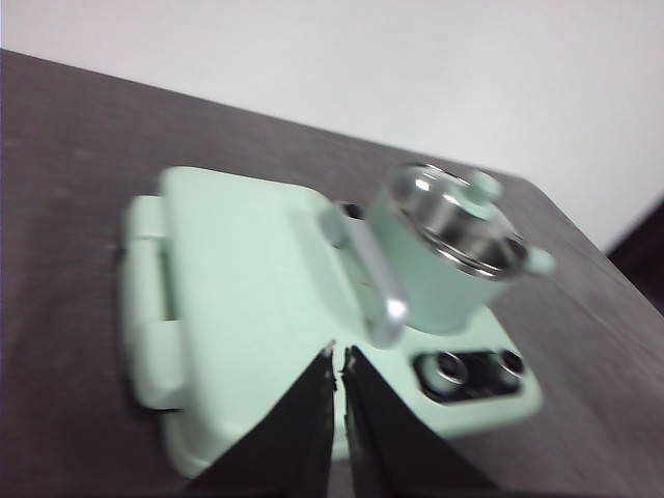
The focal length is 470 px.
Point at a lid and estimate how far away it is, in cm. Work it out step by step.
Location: (448, 210)
Opposite edges: (403, 165), (523, 261)
Size in the image = sqrt((523 - 403)^2 + (261 - 165)^2) = 154 px
True size ≈ 14.9 cm
Distance from the camera = focal length * true size / size in the image = 470 * 14.9 / 154 = 45.5 cm
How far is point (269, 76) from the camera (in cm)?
72.2
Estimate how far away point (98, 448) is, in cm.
30.3
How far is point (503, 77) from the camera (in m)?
0.887
